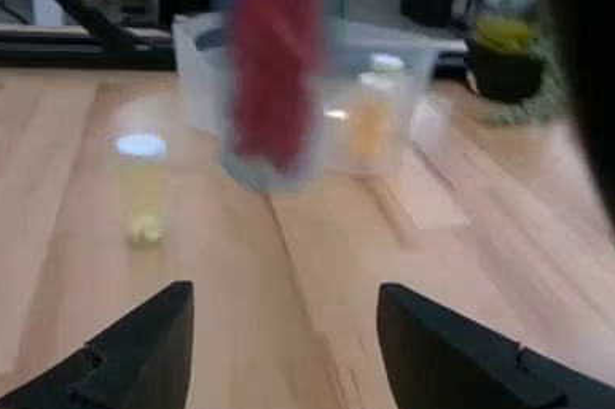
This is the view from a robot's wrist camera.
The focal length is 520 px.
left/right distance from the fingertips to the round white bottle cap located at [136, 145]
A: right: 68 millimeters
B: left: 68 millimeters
B: left: 68 millimeters
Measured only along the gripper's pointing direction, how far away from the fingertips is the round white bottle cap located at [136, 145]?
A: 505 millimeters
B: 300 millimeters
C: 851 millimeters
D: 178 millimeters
D: 178 millimeters
